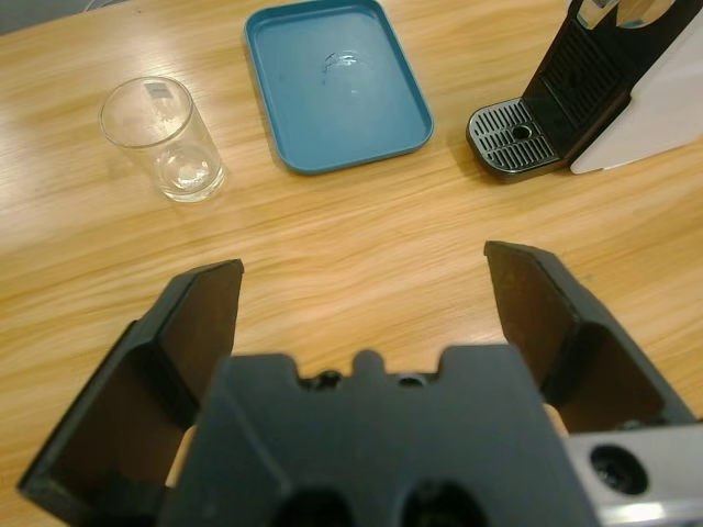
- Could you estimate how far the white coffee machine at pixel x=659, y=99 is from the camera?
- Close to 25.0 centimetres.
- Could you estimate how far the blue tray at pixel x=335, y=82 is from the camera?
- Close to 36.9 centimetres.
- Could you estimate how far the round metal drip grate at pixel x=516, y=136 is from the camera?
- Close to 34.0 centimetres.
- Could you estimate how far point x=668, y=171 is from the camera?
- Close to 35.6 centimetres.
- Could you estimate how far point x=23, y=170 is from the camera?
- Close to 32.3 centimetres.
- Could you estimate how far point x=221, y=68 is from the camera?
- Close to 37.1 centimetres.
